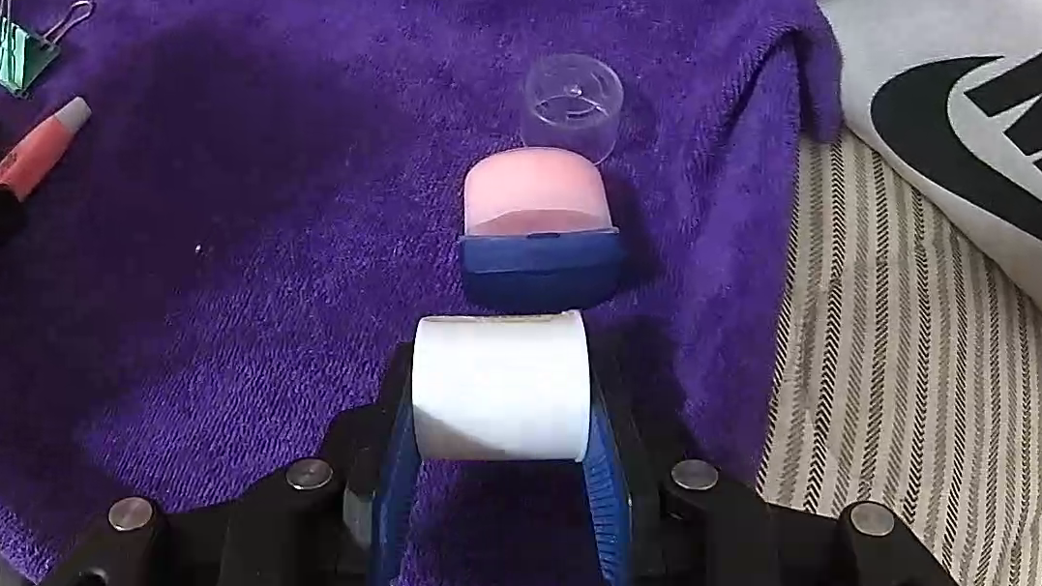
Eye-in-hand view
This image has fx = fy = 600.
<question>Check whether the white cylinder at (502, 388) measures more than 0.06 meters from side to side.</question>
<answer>no</answer>
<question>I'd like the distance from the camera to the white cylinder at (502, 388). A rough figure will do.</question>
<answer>about 0.10 meters</answer>
